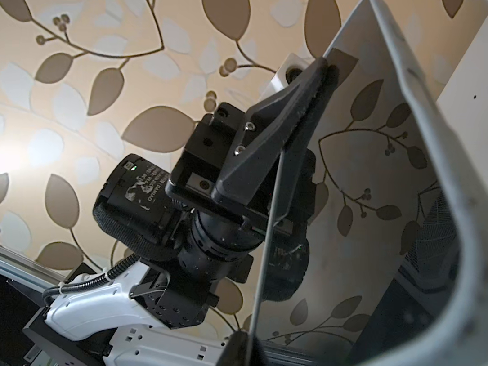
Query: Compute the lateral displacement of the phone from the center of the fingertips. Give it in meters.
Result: 0.012 m right, approximately.
